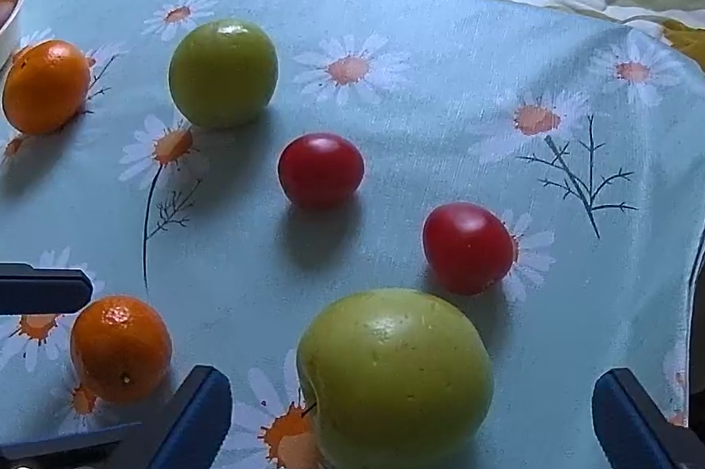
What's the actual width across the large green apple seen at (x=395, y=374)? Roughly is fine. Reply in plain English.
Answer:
The large green apple seen at (x=395, y=374) measures 2 inches across.
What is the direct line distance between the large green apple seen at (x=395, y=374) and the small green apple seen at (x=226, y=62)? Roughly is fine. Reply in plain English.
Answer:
The distance separating the large green apple seen at (x=395, y=374) and the small green apple seen at (x=226, y=62) is roughly 6 inches.
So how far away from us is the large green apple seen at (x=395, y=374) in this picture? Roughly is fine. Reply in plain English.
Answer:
The large green apple seen at (x=395, y=374) lies at roughly 5 inches from the camera.
